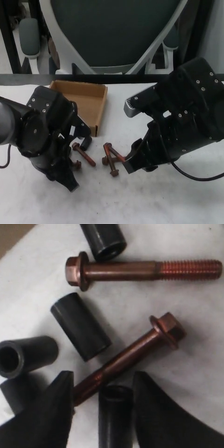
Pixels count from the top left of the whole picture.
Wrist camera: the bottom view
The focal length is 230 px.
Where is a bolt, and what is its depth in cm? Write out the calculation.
Location: (128, 355)
Endpoints: (85, 378), (179, 322)
Span in the image = √((179 - 85)² + (378 - 322)²) = 109 px
True span ≈ 5.6 cm
Distance = focal length × true span / span in the image = 230 × 5.6 / 109 = 11.8 cm
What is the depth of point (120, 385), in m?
0.12
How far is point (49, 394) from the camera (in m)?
0.09
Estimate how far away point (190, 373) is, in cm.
11.2
